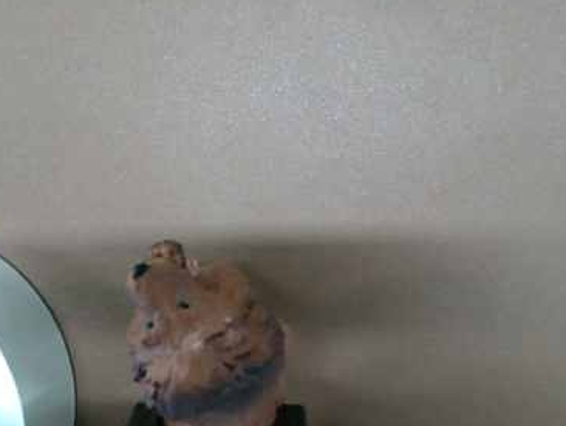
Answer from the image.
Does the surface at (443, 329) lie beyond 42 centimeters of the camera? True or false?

false

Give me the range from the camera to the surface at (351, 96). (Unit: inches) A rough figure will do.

The depth is 8 inches.

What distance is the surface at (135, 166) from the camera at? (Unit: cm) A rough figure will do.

Maybe 19 centimeters.

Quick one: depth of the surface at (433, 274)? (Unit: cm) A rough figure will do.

The surface at (433, 274) sits about 19 centimeters away.

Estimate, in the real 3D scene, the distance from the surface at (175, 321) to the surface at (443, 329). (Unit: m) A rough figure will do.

approx 0.11 meters

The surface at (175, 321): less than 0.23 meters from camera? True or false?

true

